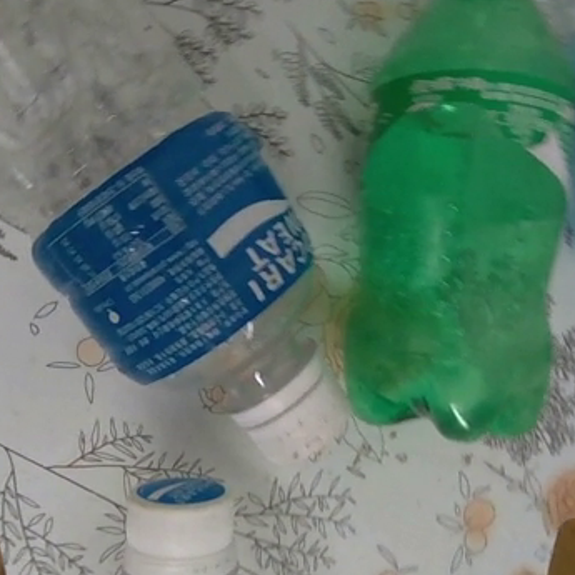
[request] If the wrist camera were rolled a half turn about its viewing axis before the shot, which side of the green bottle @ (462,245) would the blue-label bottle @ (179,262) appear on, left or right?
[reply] right
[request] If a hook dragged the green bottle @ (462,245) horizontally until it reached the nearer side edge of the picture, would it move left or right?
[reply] right
